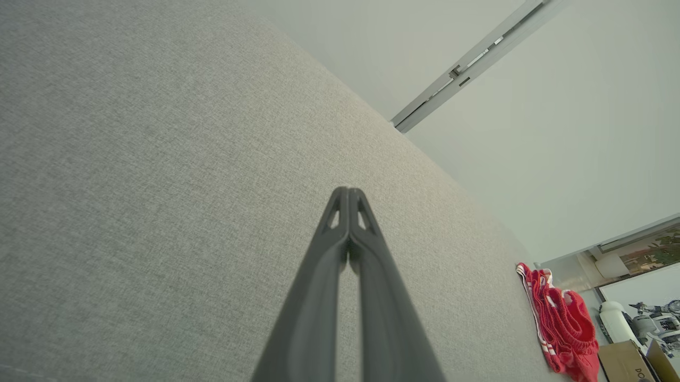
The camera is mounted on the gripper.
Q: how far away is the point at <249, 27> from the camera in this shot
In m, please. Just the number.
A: 0.356
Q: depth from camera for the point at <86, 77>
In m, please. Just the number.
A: 0.180
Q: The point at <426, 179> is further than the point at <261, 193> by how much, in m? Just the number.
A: 0.233
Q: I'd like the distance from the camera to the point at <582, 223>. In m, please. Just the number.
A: 1.027
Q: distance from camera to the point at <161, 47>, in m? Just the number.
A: 0.237
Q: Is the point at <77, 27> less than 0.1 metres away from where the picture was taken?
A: No
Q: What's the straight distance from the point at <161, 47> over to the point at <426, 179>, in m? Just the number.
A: 0.409
